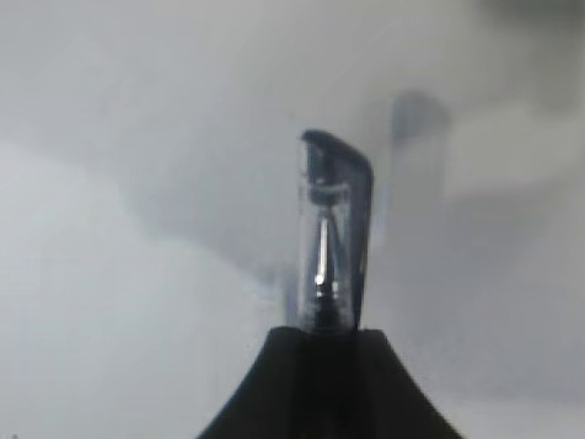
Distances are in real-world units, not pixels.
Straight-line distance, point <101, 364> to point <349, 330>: 6.7 cm.
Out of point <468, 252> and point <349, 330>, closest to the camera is point <349, 330>.
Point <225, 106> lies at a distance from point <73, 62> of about 3.2 cm.
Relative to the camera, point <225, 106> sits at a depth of 13.2 cm.
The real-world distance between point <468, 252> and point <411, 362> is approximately 3.2 cm.
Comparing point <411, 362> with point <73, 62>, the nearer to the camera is point <73, 62>.
